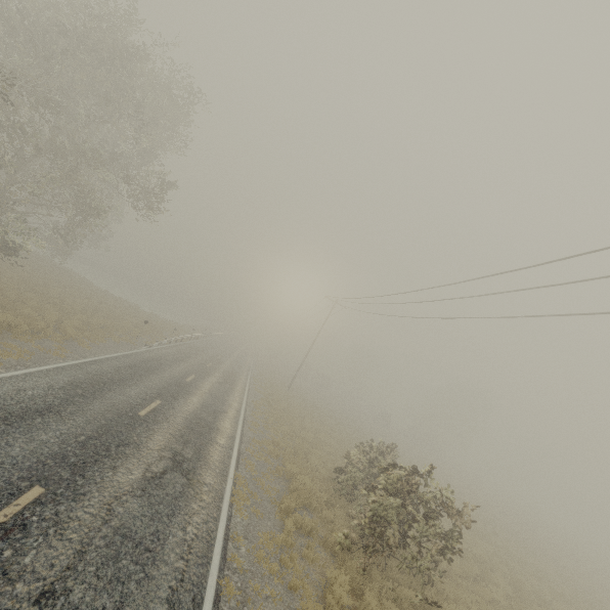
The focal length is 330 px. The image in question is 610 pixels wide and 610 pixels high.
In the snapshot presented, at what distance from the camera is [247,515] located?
885 cm

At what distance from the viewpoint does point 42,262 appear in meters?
33.1

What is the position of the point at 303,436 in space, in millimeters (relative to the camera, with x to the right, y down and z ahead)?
(-97, 7864, 19244)

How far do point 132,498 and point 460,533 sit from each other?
9.17 metres

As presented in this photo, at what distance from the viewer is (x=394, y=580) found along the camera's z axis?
9.88 m

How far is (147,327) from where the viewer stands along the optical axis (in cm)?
2617

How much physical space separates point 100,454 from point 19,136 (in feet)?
60.3

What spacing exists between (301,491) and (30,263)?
102ft

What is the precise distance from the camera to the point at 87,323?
19.8 m

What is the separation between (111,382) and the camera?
41.0 feet

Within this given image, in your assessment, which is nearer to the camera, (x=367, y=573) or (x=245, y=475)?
(x=367, y=573)

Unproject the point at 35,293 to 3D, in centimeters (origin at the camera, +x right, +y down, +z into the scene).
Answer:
(-1656, -67, 1977)

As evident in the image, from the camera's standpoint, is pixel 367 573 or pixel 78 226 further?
pixel 78 226

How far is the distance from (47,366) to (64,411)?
11.3ft

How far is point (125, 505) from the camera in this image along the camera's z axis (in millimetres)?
6598

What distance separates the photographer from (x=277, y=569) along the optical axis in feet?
24.2

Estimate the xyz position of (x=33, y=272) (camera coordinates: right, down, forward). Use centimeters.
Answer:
(-2041, -236, 2422)

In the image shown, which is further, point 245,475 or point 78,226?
point 78,226

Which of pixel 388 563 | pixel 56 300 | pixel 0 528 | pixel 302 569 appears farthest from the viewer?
pixel 56 300

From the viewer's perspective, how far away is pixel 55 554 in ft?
15.9

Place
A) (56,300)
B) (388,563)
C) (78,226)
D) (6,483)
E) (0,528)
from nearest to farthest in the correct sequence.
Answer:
(0,528), (6,483), (388,563), (56,300), (78,226)
